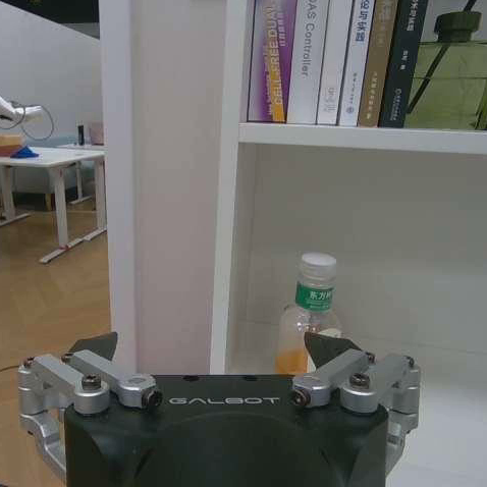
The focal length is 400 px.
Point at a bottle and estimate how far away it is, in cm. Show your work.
Position in the image: (310, 314)
Opposite edges: (284, 311), (336, 317)
Span in the image = √((336 − 284)² + (317 − 311)²) = 52 px
Actual span ≈ 5.8 cm
Distance = focal length × actual span / span in the image = 400 × 5.8 / 52 = 44.6 cm
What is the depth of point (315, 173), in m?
0.617
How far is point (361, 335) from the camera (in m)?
0.677
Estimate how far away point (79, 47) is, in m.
4.675
